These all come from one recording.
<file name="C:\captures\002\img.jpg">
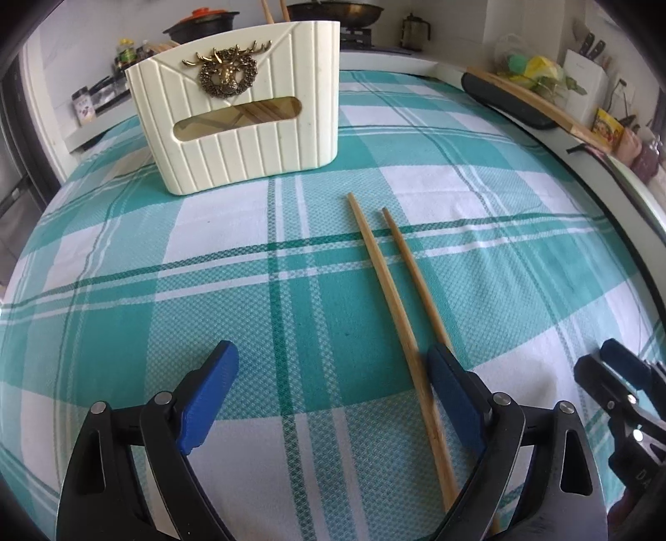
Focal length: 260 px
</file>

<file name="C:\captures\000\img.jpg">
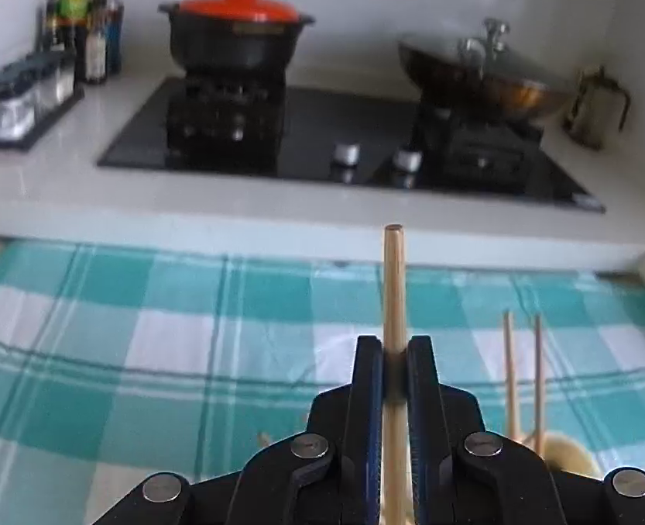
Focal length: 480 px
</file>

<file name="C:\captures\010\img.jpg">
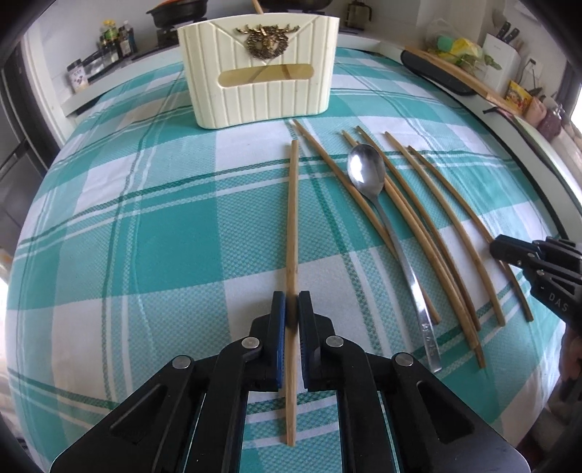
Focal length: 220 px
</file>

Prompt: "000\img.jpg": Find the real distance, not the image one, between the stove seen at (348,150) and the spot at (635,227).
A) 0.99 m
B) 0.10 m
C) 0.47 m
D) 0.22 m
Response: C

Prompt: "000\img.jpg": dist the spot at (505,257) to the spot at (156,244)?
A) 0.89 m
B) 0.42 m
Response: B

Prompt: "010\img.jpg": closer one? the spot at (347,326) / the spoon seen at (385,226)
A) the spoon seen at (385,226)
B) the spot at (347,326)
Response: B

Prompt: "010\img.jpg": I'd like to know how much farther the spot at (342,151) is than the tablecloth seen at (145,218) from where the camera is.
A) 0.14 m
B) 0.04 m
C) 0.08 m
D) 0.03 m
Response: B

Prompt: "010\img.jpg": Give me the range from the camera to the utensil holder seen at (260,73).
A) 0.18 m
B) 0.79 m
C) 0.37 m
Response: A

